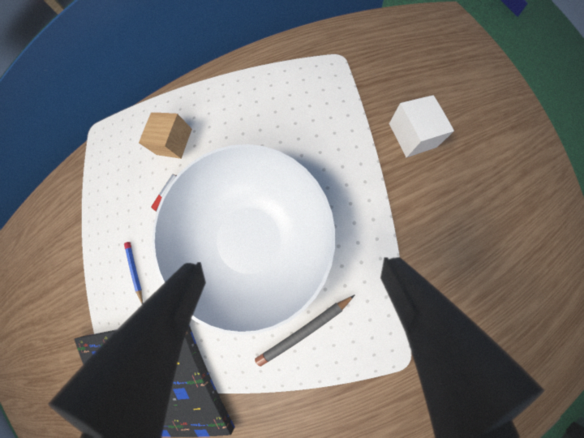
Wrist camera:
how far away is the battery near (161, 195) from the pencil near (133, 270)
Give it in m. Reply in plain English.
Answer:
The distance from the pencil near (133, 270) to the battery near (161, 195) is 0.103m.
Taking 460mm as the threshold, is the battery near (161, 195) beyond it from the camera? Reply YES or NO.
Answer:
NO.
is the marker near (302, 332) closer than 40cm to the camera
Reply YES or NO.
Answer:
YES.
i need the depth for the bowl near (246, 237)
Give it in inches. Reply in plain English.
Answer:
The camera sees the bowl near (246, 237) at a depth of 11.0in.
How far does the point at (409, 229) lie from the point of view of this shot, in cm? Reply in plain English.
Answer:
The estimated depth of the point at (409, 229) from the camera is 27.2cm.
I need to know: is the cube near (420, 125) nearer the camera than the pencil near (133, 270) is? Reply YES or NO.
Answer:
YES.
